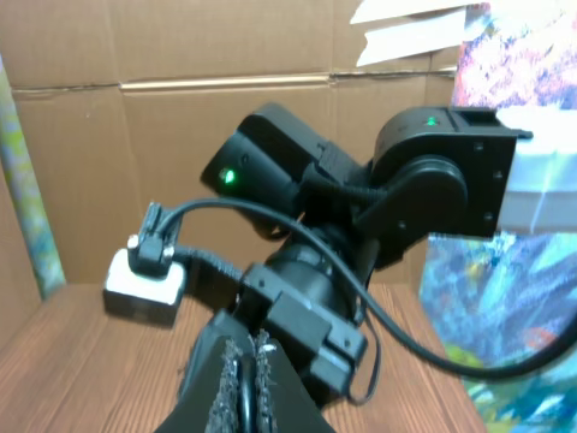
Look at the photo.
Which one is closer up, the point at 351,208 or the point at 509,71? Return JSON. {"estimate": "point at 351,208"}
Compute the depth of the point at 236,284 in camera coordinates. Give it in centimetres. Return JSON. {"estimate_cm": 19.9}
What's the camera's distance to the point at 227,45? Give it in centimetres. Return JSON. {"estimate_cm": 66.6}
